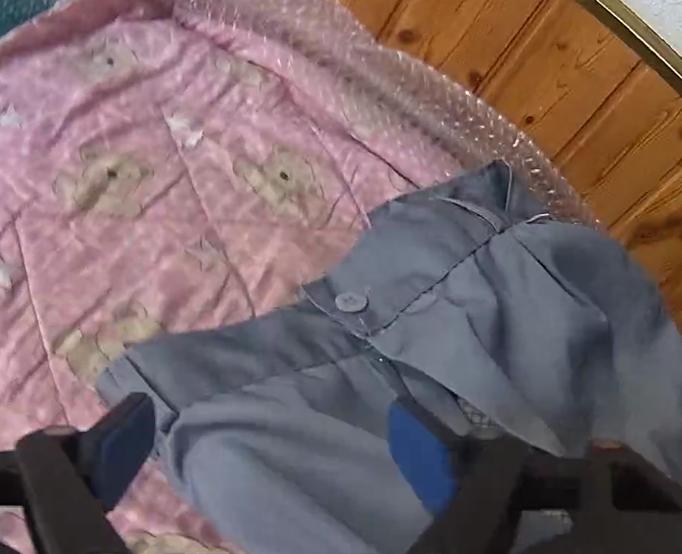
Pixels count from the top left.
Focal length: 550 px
The distance between the camera and pixel (560, 45) comes out to 0.384 m.
Seen from the camera, pixel (165, 235) lies at a depth of 0.327 m.
From the lens, pixel (19, 44) is about 0.346 m away.
Pixel (297, 53) lies at roughly 0.421 m from the camera.
Depth comparison of pixel (533, 507) and pixel (84, 165): the farther is pixel (84, 165).
Pixel (624, 134) sits 0.411 m from the camera.
